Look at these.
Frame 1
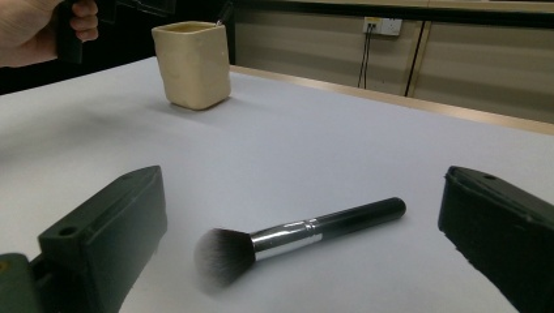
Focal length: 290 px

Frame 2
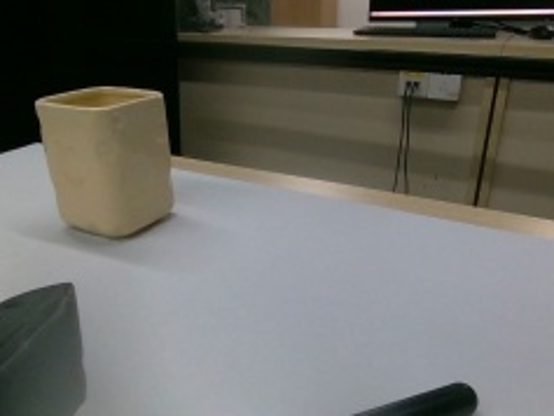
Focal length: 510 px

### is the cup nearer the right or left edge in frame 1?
left

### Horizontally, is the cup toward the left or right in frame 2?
left

